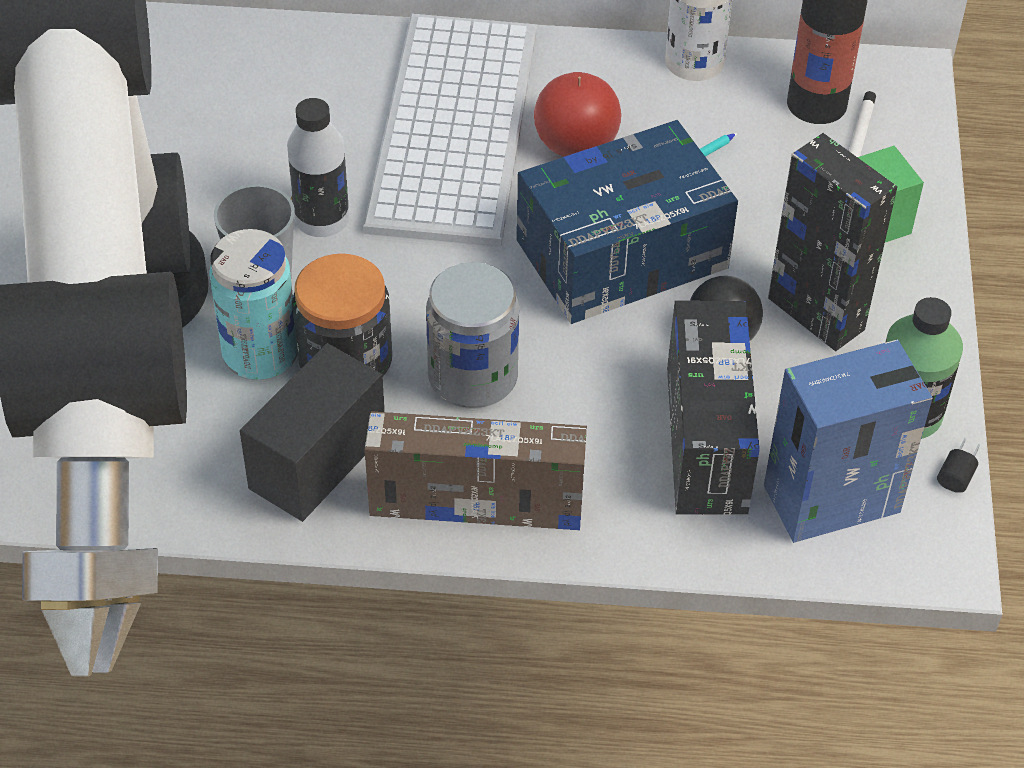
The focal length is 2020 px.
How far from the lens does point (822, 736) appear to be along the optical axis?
8.405 ft

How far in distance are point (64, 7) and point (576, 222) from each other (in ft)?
1.68

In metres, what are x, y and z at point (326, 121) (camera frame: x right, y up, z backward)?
(-0.165, 0.233, -1.799)

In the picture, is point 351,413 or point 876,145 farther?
point 876,145

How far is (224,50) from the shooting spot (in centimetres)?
205.1

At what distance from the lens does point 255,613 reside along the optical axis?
2667mm

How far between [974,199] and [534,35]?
4.303 feet

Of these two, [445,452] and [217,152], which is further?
[217,152]

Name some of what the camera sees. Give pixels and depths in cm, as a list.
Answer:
- jar [343,310]: 170.2 cm

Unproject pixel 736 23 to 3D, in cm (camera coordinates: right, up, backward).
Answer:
(23.3, 37.3, -209.7)

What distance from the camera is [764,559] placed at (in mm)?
1669

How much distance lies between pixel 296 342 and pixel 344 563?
0.22 m

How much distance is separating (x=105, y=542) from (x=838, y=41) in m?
0.91

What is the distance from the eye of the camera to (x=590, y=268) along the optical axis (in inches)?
69.99

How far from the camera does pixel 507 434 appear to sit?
1630 mm

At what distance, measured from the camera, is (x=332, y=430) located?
1.65 m

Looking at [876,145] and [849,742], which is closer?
[876,145]

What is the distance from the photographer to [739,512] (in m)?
1.69
